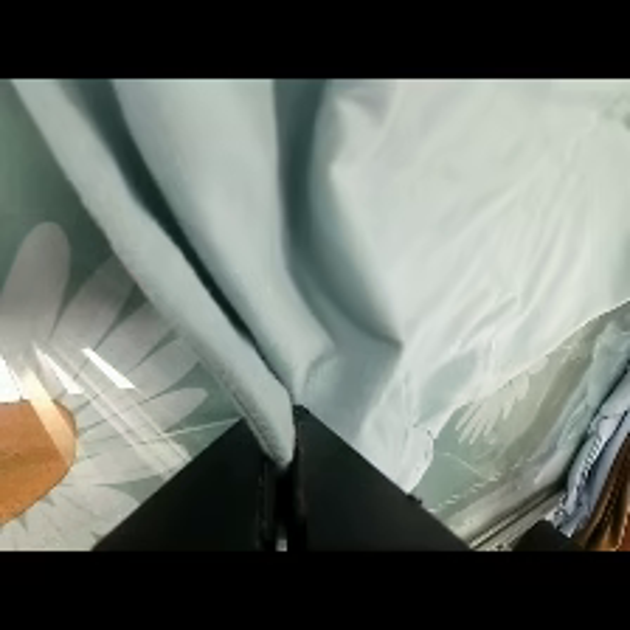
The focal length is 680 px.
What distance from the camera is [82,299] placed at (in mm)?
154

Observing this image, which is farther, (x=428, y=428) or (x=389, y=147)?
(x=428, y=428)

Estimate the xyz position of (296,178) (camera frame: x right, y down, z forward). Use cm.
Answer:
(0.1, -4.0, 18.3)

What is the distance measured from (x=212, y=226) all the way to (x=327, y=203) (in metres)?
0.041

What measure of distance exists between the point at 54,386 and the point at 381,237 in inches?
4.52

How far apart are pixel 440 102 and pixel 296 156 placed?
0.060 m

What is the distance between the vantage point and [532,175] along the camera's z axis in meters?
0.284

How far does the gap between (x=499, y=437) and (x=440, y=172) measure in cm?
25.7

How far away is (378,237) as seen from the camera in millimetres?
221

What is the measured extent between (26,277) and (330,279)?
0.329 ft

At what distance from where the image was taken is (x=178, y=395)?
0.191m

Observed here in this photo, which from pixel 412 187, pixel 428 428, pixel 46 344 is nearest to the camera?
pixel 46 344

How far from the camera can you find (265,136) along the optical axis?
0.166 metres

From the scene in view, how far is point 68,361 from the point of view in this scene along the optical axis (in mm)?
159

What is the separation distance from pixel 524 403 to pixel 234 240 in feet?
1.069

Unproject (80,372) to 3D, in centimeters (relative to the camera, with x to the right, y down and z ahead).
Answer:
(-5.1, 1.1, 16.3)

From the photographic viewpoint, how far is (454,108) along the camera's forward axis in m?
0.218

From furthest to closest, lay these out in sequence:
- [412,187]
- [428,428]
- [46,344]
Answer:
1. [428,428]
2. [412,187]
3. [46,344]

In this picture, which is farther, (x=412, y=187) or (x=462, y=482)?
(x=462, y=482)

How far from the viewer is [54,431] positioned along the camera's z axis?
0.166 m

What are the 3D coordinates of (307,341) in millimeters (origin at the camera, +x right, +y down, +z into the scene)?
(5, 5, 222)

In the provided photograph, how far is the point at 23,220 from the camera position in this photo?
0.134m
